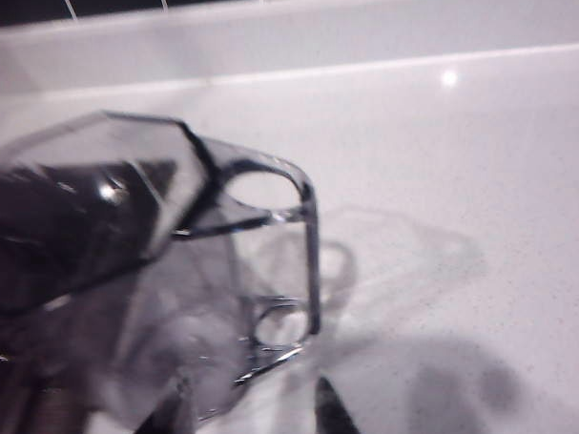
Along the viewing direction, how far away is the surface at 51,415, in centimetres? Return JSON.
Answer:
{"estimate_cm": 18.2}
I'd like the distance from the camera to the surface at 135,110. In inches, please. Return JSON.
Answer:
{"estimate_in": 14.3}
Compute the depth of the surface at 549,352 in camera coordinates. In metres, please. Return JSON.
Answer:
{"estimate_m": 0.175}
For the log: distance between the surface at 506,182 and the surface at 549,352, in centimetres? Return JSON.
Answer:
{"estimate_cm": 10.4}
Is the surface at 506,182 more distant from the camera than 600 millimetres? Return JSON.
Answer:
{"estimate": false}
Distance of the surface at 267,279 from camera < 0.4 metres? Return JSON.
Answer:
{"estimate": true}
